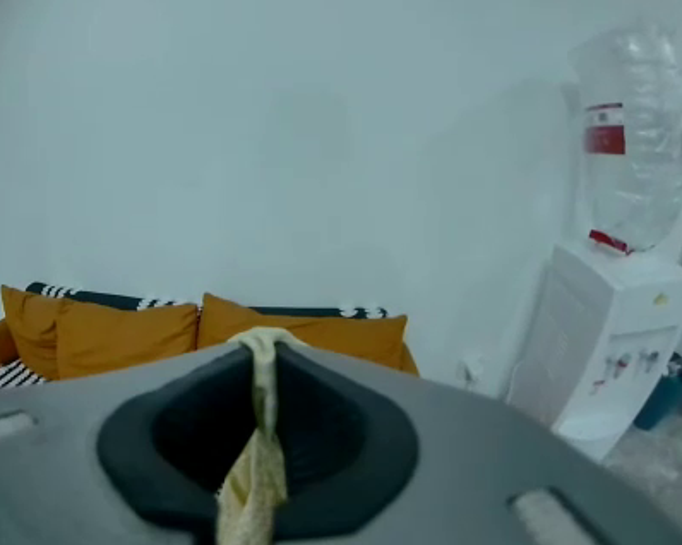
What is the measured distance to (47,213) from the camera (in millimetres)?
584

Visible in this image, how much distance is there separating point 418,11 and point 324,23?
0.242m

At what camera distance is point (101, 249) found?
2.165 feet

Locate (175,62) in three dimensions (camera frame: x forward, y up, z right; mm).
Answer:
(444, 555, -417)

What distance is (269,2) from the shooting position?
40.7 cm

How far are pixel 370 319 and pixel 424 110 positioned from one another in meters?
0.518

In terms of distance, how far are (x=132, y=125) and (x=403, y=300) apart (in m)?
0.948

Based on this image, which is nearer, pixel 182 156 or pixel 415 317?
pixel 182 156

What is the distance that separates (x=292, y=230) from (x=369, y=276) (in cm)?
24.5

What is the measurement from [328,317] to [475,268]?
43.2 cm

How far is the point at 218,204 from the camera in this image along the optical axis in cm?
62.4

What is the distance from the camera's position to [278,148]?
57.4cm

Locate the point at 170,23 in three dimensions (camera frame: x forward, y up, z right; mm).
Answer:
(388, 673, -428)

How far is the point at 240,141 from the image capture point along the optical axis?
55.8cm

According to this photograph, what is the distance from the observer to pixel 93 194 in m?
0.576

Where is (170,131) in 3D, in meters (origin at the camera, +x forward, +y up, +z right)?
(0.525, 0.376, -0.452)

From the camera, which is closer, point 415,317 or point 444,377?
point 415,317

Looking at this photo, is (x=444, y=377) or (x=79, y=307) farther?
(x=444, y=377)

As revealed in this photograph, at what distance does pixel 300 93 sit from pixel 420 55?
12.35 inches

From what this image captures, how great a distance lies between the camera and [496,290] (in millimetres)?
771

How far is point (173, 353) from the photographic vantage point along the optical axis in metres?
0.592
